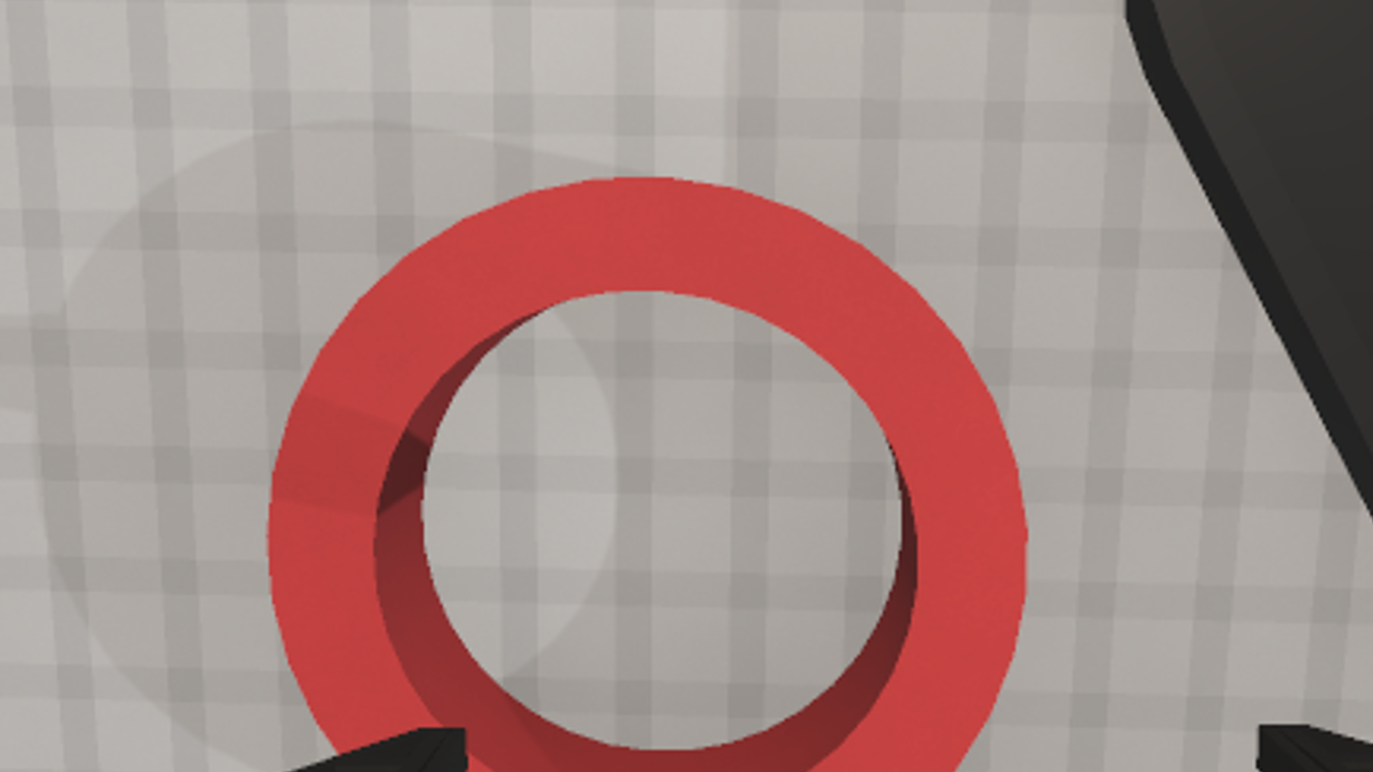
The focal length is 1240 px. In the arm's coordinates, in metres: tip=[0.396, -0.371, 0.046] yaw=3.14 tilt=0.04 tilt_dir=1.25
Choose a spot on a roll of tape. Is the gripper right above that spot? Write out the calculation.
Roll of tape: pixel (387, 428)
Where the gripper would land: (835, 588)
Error right in the image ≈ -0.063 m
Error up in the image ≈ 0.031 m
Image right, in the arm's axes = (cos(yaw), sin(yaw)) = (cos(3.14), sin(3.14)) = (-1.000, 0.002)
Image up, in the arm's axes = (-sin(yaw), cos(yaw)) = (-0.002, -1.000)
Move = error right · image right + error up · image up = -0.063 · (-1.000, 0.002) + 0.031 · (-0.002, -1.000) = (0.063, -0.031) m
Target = tip + move = (0.396, -0.371) + (0.063, -0.031) = (0.459, -0.402) m
Distance to move = √(0.063² + (-0.031)²) = 0.070 m
Lined up (within 0.02 m)? 0.070 ≥ 0.02, so no
